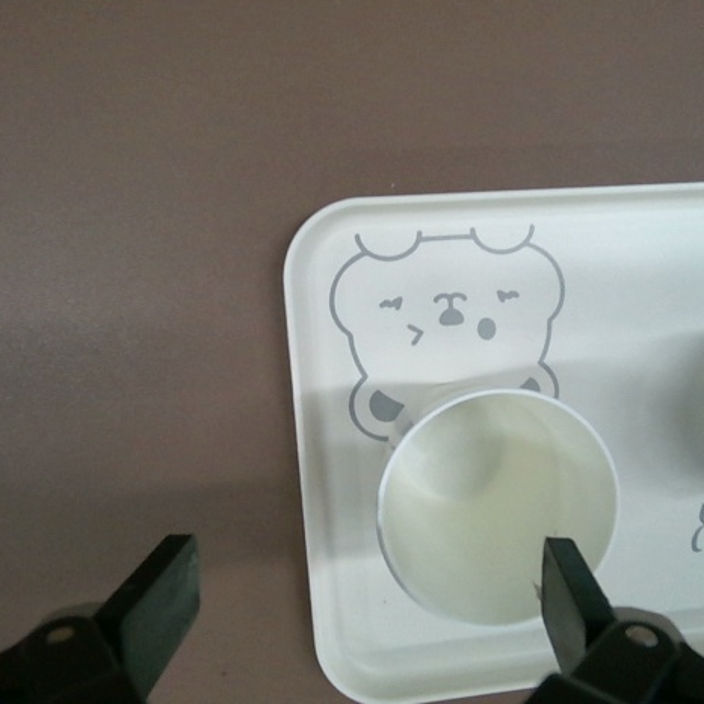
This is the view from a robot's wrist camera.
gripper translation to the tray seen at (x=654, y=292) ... 12.3 cm right, 7.8 cm up and 10.9 cm forward.
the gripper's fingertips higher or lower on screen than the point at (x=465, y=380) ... Lower.
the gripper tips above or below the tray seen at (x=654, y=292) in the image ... Below.
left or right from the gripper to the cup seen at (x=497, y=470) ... Right.
